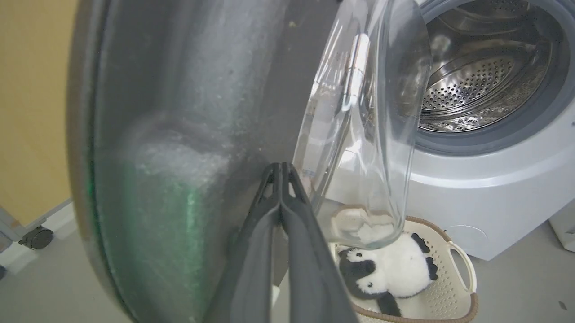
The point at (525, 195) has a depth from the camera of 0.454 m.
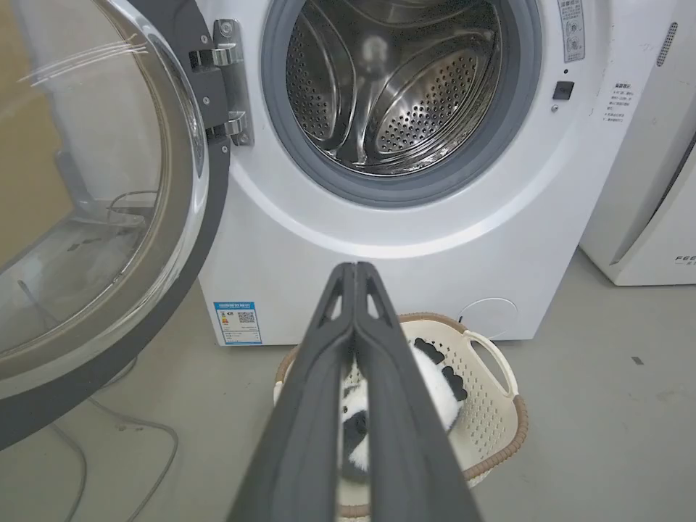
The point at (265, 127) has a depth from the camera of 0.455 m.
